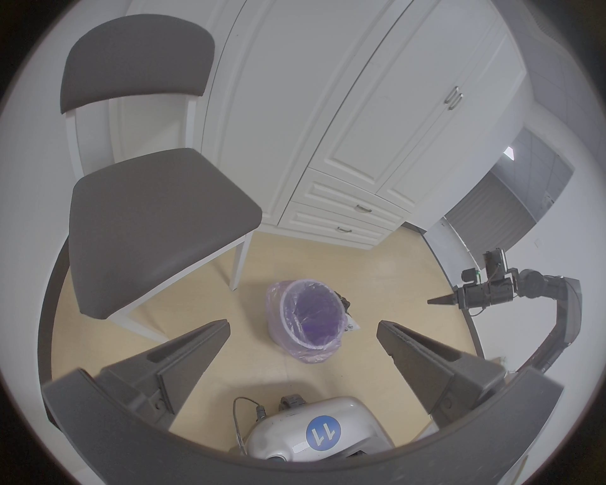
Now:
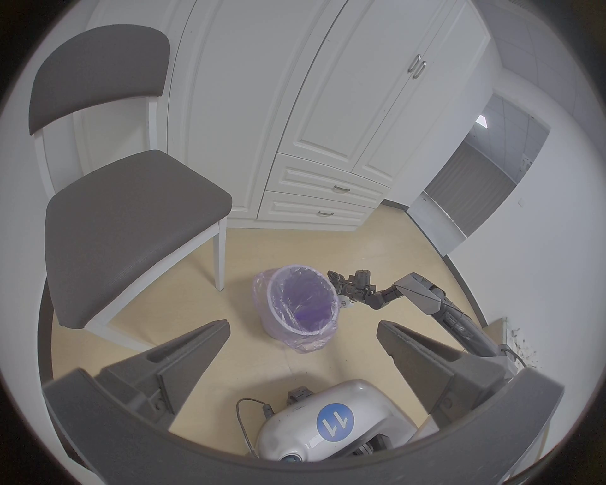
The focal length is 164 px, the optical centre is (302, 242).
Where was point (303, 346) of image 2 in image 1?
[305, 358]
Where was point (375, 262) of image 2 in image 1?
[384, 283]
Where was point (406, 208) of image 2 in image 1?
[423, 232]
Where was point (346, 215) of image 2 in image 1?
[363, 233]
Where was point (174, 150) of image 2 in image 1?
[208, 150]
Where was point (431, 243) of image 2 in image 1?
[443, 271]
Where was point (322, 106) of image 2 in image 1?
[357, 128]
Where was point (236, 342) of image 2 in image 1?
[239, 342]
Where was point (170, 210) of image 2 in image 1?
[204, 217]
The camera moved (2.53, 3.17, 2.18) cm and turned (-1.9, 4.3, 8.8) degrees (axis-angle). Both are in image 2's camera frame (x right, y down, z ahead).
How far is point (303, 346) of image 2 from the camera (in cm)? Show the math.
Same point in image 1: (305, 358)
Lens distortion: too large to triangulate
Estimated depth ≈ 41.4 cm
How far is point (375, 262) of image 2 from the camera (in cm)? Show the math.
Same point in image 1: (384, 283)
Lens distortion: too large to triangulate
Estimated depth ≈ 114.2 cm
